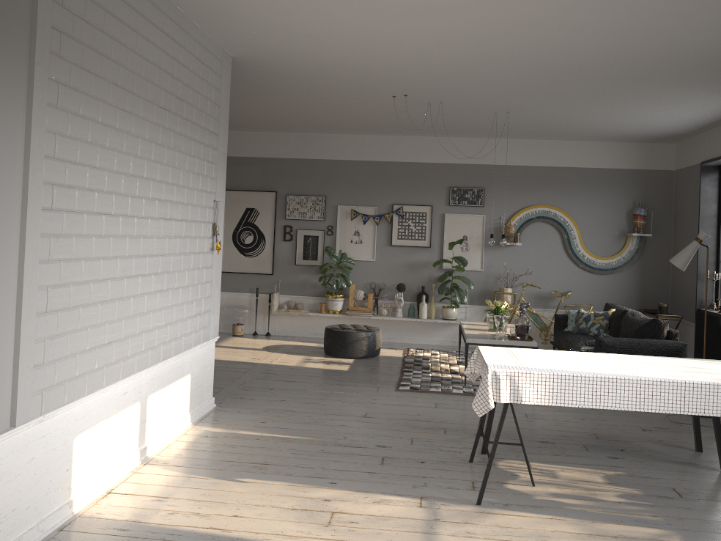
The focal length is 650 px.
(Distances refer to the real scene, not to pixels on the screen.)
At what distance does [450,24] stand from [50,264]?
9.81 ft

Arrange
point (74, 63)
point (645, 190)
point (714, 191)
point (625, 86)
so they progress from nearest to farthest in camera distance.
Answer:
point (74, 63)
point (625, 86)
point (714, 191)
point (645, 190)

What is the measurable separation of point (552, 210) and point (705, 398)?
5.83 metres

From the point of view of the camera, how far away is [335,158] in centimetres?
946

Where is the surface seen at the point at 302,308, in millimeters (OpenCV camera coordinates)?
(-836, 554, 9494)

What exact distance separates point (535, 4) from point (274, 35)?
77.4 inches

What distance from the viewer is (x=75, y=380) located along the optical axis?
11.0 feet

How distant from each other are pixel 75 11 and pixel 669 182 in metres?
8.20

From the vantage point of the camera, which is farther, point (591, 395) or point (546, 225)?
point (546, 225)

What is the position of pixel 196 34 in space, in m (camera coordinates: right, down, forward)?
(-1.20, -1.72, 4.63)

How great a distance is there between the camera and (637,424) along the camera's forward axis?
5.61 m

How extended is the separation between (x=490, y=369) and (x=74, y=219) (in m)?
2.35

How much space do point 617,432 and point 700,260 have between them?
3.75 meters

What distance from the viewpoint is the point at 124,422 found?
400 cm

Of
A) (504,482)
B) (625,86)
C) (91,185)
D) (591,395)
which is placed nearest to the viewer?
(91,185)

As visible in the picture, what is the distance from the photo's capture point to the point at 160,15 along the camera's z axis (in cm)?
403

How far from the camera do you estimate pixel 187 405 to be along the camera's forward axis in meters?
5.04

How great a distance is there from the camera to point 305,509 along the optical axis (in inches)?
143

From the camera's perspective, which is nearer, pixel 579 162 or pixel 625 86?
pixel 625 86

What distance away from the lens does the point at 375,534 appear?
3.37 meters

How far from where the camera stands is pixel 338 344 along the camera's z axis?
316 inches

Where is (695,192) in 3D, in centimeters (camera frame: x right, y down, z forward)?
(430, -100, 823)

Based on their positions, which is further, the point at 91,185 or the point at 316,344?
the point at 316,344
